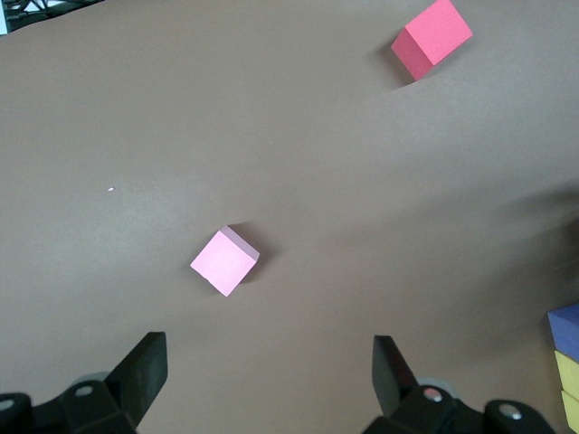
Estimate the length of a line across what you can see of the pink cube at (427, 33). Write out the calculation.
Physical size ≈ 6.0 cm
Edges: (414, 18), (446, 56)
Size in the image = sqrt((446 - 414)^2 + (56 - 18)^2) = 50 px
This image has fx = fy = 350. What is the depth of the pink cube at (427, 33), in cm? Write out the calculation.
Depth = focal length * physical size / size in the image = 350 * 6.0 / 50 = 42.0 cm
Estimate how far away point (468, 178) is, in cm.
49.5
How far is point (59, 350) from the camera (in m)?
0.514
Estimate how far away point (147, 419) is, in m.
0.524
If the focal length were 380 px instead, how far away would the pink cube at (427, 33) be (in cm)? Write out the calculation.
Depth = focal length * physical size / size in the image = 380 * 6.0 / 50 = 45.6 cm
